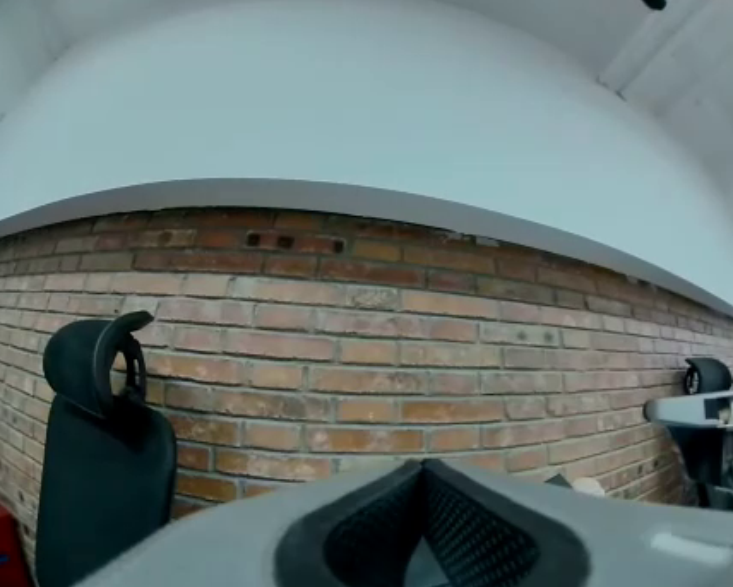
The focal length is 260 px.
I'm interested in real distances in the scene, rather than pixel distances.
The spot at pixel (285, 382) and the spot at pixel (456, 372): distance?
34.8 centimetres
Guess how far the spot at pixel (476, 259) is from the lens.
60.0 centimetres
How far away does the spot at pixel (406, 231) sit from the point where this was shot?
61.5 centimetres
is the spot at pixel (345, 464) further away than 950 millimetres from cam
No
